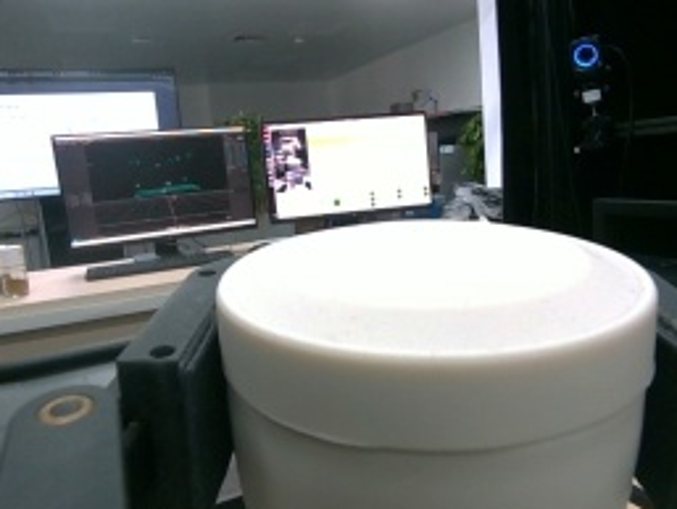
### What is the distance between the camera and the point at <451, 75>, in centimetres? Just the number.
507.5

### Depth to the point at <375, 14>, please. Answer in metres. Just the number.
4.750

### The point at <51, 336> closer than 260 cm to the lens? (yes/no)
yes

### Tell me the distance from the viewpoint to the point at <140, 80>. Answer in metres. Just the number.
3.981

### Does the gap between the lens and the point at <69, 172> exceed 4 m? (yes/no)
no

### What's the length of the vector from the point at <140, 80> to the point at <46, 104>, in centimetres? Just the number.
64.8

